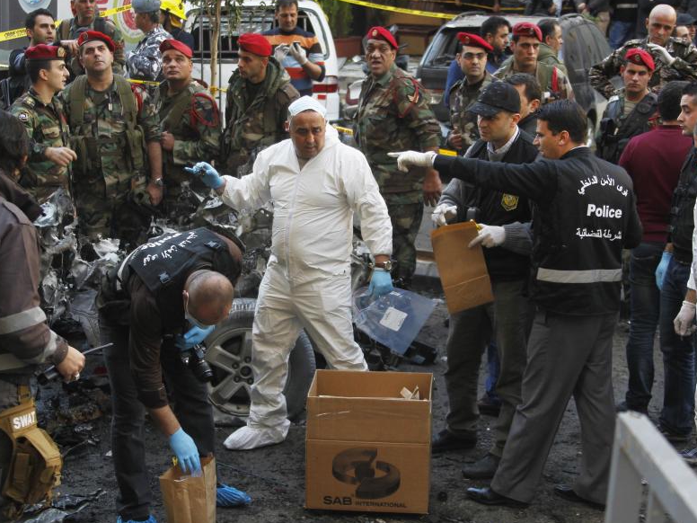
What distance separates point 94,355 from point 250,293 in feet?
3.62

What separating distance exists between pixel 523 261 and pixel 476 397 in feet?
3.10

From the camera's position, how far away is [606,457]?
199 inches

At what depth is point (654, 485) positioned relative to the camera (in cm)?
198

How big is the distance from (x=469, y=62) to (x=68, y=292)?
370 centimetres

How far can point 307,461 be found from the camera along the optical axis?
5027 millimetres

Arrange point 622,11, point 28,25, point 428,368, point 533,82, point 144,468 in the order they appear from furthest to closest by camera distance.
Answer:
point 622,11, point 28,25, point 428,368, point 533,82, point 144,468

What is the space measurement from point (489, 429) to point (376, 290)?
49.4 inches

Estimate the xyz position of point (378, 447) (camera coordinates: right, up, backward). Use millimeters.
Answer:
(150, -928, -4967)

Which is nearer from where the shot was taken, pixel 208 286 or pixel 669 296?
pixel 208 286

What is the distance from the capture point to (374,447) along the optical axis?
4.97m

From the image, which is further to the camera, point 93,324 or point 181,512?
point 93,324

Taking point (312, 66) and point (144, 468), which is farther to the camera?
point (312, 66)

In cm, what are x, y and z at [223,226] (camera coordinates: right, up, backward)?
(-81, 22, -649)

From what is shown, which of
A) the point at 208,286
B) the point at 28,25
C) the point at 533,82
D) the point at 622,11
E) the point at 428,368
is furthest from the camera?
the point at 622,11

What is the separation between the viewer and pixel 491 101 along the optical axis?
5.35 metres

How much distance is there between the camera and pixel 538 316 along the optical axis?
507cm

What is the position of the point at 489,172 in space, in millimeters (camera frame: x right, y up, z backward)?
(683, 434, -4835)

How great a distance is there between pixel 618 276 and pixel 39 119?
4259 millimetres

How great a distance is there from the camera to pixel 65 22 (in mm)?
9773

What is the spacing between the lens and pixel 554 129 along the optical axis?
494 cm

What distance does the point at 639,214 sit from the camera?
20.1 feet

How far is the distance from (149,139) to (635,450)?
237 inches
